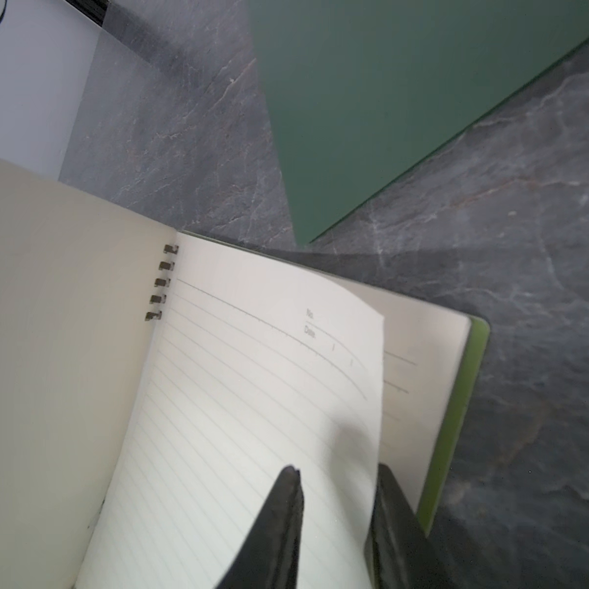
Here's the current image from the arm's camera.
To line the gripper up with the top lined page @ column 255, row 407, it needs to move 3.4 cm to the left.
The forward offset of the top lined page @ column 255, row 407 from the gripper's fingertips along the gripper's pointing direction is 3.9 cm.
